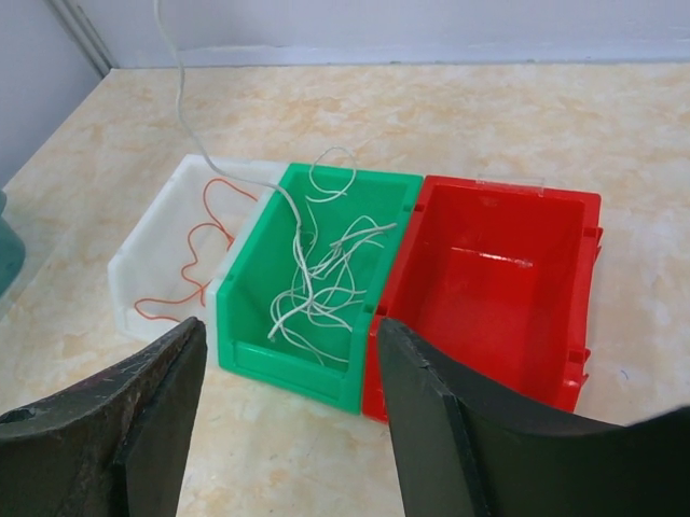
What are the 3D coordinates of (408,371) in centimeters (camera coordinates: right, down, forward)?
(1.4, 2.6, 10.9)

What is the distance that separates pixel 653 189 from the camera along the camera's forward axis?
1.352ft

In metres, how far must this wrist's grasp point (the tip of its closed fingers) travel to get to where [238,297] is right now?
0.22

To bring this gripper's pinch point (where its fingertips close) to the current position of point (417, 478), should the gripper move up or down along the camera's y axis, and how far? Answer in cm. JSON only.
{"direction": "down", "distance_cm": 2.6}

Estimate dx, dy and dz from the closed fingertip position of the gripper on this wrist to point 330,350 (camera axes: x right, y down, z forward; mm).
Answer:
(4, 54, 235)

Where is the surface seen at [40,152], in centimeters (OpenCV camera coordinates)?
(-47.5, -16.6, 68.5)

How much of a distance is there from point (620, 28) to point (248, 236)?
1.484 feet

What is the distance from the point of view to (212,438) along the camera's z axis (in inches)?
14.32

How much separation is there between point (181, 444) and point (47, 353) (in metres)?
0.43

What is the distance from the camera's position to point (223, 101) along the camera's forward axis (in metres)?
0.65

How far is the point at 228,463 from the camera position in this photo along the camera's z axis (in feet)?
1.15

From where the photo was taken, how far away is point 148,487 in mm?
89

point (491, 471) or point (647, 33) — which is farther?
point (647, 33)

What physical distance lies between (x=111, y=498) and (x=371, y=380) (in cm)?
24.7

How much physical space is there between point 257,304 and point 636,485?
0.35 metres

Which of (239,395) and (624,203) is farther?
(624,203)

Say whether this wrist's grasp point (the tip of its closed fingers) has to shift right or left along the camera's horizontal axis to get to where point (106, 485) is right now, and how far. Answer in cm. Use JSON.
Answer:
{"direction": "left", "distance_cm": 2.1}

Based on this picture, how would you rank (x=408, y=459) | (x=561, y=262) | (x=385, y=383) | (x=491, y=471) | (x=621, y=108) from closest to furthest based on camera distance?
(x=491, y=471)
(x=408, y=459)
(x=385, y=383)
(x=561, y=262)
(x=621, y=108)

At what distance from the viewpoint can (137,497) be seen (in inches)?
3.26

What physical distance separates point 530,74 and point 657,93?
12.0cm

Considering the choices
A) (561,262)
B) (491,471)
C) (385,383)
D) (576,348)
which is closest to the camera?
(491,471)

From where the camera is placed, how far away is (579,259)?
30.1 cm

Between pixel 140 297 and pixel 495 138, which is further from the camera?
pixel 495 138

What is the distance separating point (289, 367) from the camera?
1.111ft

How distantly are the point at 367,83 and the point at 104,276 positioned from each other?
39.2 cm

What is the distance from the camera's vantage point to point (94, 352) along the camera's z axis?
0.44 meters

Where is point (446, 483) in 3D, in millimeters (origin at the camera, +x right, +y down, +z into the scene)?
(18, 39, 83)
